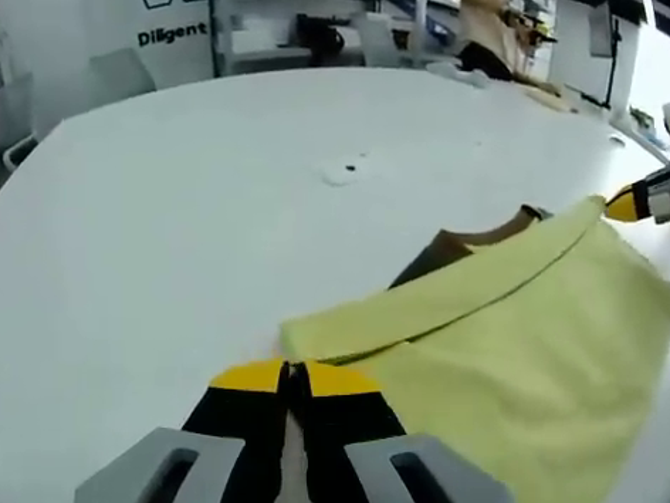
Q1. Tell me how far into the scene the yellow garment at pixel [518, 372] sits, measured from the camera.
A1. About 12.3 centimetres.

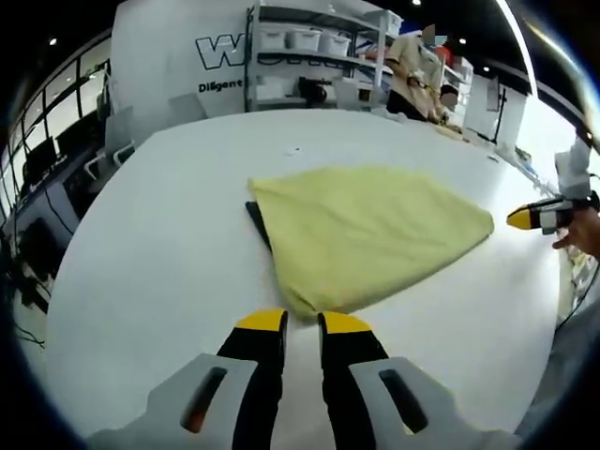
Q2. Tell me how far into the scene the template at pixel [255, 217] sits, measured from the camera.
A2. About 21.5 centimetres.

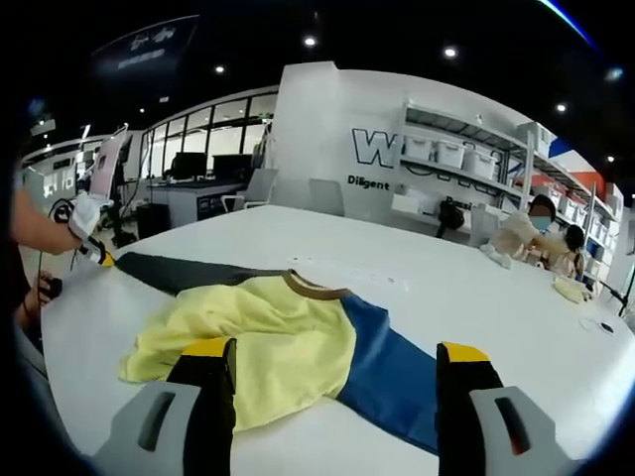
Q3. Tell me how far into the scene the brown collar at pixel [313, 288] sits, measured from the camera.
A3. About 36.6 centimetres.

